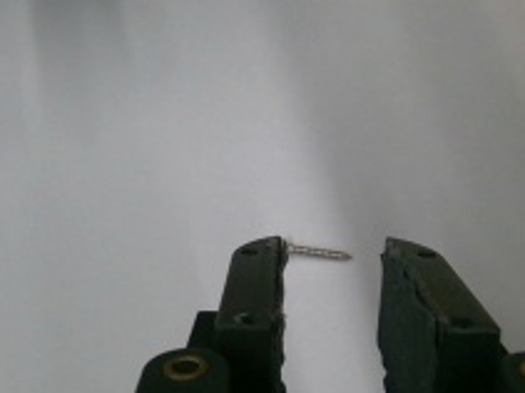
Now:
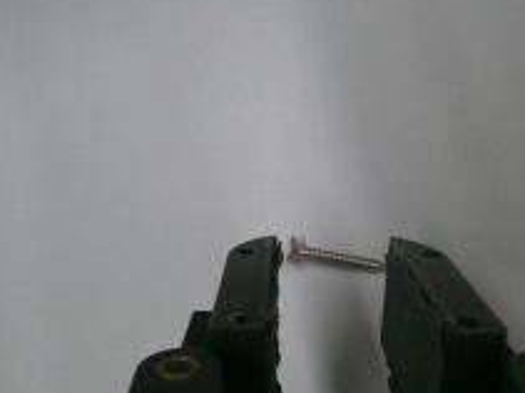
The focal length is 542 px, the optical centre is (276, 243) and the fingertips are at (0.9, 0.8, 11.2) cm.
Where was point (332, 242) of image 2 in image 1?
[314, 240]
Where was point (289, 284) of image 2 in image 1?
[291, 284]
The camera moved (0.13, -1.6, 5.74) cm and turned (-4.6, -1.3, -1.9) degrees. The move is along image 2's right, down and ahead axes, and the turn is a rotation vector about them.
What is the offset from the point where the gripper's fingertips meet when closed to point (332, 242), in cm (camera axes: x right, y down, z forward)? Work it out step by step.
Match in image 1: (314, 240)
Lens distortion: small
Without the rotation = (314, 240) rotated by (4.6, 1.3, 1.9) degrees = (327, 198)
Parallax in y = 198 − 242 = -44 px
Pixels from centre = 198 − 243 = -45 px
Depth = (focal length × move down − pixels from centre × move ahead) / parallax = (542 × (-1.6) − (-45) × 5.74) / (-44) = (-867.2 − (-258.3)) / (-44) = -608.9 / (-44) = 13.8 cm
Right of the camera = (x − centre x) × depth / focal length = (332 − 276) × 13.8 / 542 = 1.4 cm
Down from the camera = (y − centre y) × depth / focal length = (242 − 243) × 13.8 / 542 = 0.0 cm
Offset = (right, down, depth) − fingertips = (1.4, 0.0, 13.8) − (0.9, 0.8, 11.2) = (0.5, -0.8, 2.6) cm
Is that point where the fingertips would close? no
